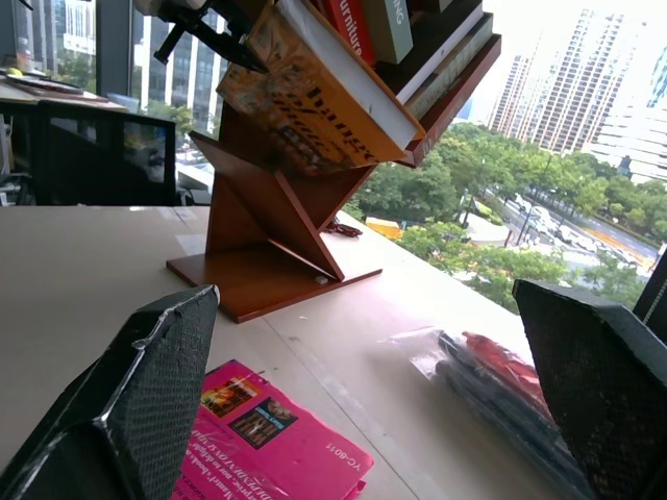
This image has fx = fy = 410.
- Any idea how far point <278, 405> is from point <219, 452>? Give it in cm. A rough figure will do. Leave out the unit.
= 6
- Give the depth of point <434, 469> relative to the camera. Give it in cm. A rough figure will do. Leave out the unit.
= 30
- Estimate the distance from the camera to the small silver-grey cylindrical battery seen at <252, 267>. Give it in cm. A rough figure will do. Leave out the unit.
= Not visible.
